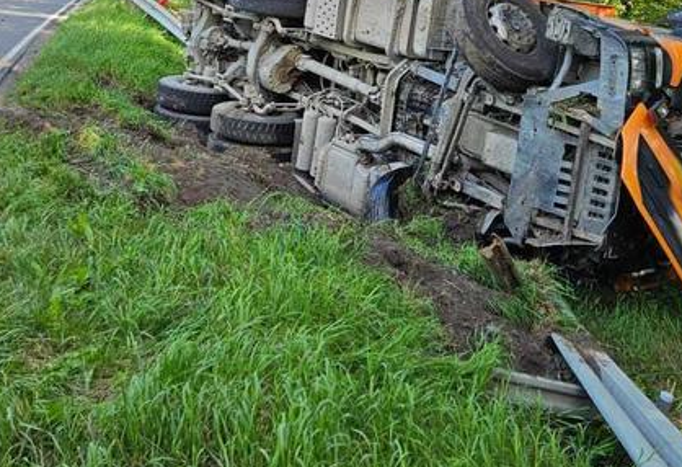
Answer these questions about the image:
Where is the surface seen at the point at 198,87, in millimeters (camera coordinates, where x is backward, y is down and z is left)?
(-9674, -1524, 1487)

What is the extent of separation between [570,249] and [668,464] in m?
2.83

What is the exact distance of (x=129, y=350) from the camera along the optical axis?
3531 mm

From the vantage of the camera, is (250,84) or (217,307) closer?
(217,307)

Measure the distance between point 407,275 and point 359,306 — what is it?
2.78 ft

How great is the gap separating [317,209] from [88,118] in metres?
2.92

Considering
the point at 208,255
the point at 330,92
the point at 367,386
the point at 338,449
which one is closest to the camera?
the point at 338,449

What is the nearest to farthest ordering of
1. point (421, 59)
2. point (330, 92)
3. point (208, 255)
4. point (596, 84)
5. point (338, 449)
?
1. point (338, 449)
2. point (208, 255)
3. point (596, 84)
4. point (421, 59)
5. point (330, 92)

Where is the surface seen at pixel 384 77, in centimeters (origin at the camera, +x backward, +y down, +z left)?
(-766, -130, -36)

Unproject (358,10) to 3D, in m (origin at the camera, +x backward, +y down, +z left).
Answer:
(-7.68, -1.86, -0.14)

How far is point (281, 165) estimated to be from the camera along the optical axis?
8538 millimetres

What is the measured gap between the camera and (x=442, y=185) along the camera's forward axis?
6.67 meters

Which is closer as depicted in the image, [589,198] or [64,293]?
[64,293]

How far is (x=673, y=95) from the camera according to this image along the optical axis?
5.65 meters

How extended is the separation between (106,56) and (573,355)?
8.69 m

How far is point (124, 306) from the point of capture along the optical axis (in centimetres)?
389

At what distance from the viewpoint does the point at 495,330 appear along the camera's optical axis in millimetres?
4298

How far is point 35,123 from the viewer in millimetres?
7582

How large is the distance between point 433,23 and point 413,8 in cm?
25

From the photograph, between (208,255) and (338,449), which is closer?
(338,449)

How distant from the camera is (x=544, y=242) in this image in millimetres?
5951

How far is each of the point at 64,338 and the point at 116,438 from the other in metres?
0.91

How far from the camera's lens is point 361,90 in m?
7.71
